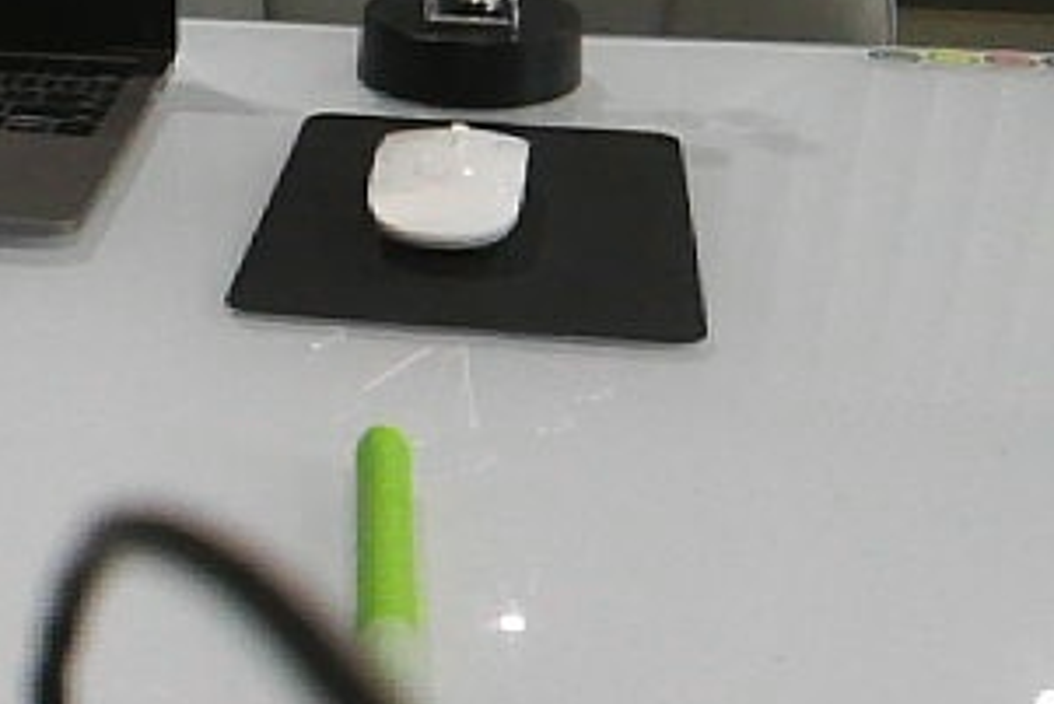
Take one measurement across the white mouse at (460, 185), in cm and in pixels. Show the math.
Physical size ~ 5.7 cm
Opposite edges: (369, 185), (523, 185)
Size in the image = 523 - 369 = 154 px
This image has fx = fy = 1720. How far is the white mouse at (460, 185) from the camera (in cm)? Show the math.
Distance from the camera = focal length * physical size / size in the image = 1720 * 5.7 / 154 = 63.7 cm
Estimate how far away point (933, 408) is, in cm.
53.8
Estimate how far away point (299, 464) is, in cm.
50.0
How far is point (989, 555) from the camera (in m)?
0.466
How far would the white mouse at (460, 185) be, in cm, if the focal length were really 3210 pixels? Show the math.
Distance from the camera = focal length * physical size / size in the image = 3210 * 5.7 / 154 = 118.8 cm
